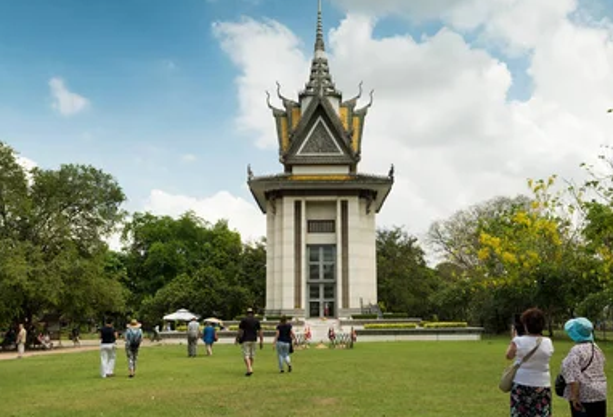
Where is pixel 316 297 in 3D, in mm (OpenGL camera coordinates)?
(735, -5996, -45281)

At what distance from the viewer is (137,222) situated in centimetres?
7734

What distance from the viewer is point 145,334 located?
191ft

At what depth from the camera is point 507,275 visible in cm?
3784

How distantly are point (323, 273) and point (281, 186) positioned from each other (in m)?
6.52

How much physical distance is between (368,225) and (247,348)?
30504 millimetres

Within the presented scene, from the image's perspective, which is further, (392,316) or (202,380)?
(392,316)

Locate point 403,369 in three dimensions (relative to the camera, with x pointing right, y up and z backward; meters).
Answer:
(2.61, -4.31, -17.92)

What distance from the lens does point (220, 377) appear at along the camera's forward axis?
54.5 feet

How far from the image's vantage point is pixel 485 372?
664 inches

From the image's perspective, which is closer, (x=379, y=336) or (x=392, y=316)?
(x=379, y=336)

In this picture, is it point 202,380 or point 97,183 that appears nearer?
point 202,380

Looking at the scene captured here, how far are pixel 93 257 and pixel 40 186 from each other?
5.76 metres

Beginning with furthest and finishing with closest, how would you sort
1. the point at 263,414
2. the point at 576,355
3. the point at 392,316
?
the point at 392,316, the point at 263,414, the point at 576,355

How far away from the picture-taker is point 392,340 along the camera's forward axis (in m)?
32.9

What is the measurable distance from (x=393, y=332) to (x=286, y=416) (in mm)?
23944

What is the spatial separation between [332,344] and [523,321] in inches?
932

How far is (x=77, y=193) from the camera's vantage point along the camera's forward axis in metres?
47.1

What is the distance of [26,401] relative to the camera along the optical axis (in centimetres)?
1316

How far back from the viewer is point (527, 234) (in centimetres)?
3739

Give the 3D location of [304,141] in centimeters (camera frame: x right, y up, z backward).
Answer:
(-15, 472, -4710)

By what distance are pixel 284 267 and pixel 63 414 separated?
33407 millimetres

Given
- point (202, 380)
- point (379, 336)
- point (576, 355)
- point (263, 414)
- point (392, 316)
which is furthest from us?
point (392, 316)
